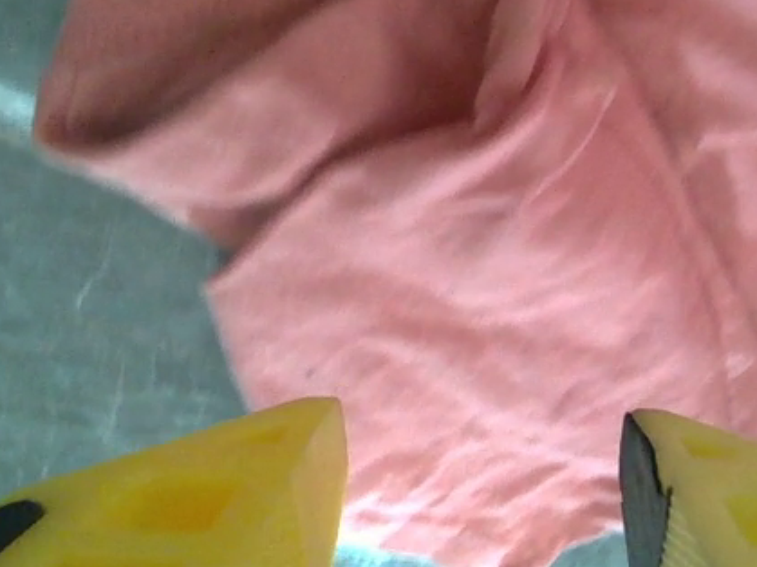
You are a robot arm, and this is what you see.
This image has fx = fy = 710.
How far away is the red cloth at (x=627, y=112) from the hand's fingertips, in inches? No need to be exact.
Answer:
About 3 inches
